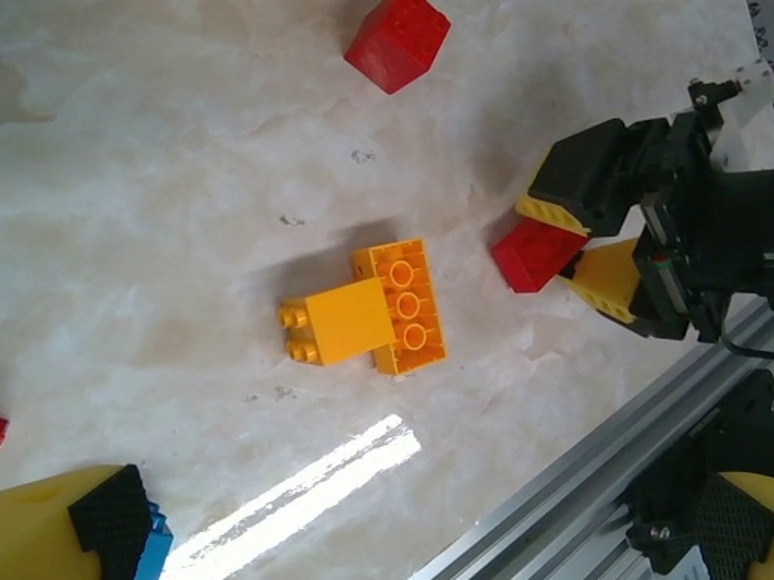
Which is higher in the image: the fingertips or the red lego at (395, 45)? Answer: the red lego at (395, 45)
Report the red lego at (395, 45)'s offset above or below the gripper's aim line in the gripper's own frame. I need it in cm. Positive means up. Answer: 5.1
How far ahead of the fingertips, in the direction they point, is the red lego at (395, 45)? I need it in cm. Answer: 23.1
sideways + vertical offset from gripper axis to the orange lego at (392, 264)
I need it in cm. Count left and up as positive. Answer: [1.5, -4.6]
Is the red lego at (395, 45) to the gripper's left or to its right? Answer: left
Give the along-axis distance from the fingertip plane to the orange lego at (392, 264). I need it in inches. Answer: 7.6
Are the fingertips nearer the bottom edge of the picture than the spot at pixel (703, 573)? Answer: no
